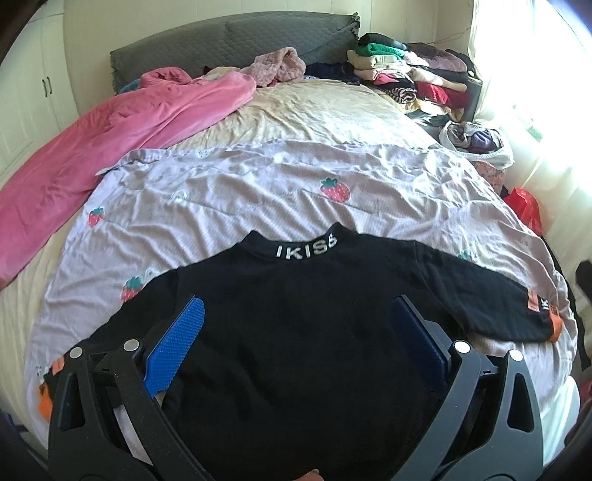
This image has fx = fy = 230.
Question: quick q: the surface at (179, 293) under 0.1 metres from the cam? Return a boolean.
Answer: false

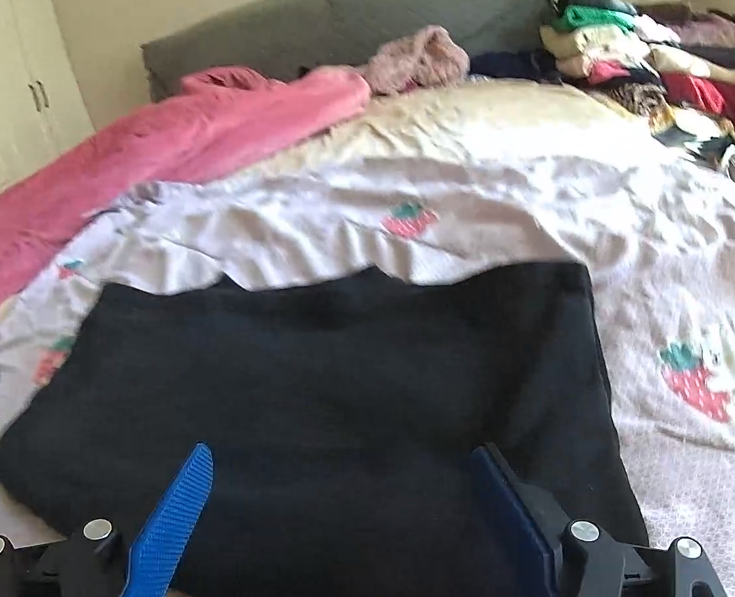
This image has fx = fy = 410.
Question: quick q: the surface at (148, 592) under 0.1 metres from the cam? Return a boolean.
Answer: true

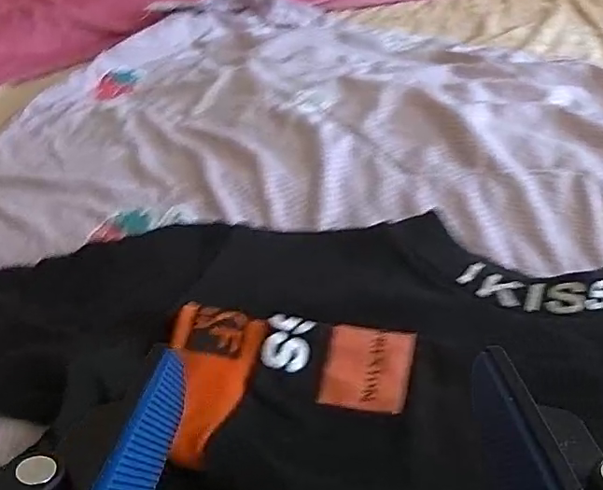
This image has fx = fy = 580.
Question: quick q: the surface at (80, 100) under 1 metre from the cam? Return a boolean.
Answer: true

